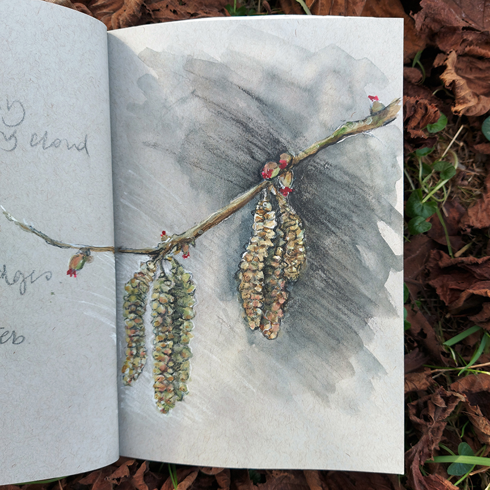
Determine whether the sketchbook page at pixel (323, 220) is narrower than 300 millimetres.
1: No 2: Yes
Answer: 2
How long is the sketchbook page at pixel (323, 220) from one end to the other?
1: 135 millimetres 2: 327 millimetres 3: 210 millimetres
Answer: 3
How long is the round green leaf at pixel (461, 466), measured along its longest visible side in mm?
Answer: 17 millimetres
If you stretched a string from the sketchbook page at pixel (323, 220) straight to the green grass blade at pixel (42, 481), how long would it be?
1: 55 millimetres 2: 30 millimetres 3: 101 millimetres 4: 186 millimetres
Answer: 4
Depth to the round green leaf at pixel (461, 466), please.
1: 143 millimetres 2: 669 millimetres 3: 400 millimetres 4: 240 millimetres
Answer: 4
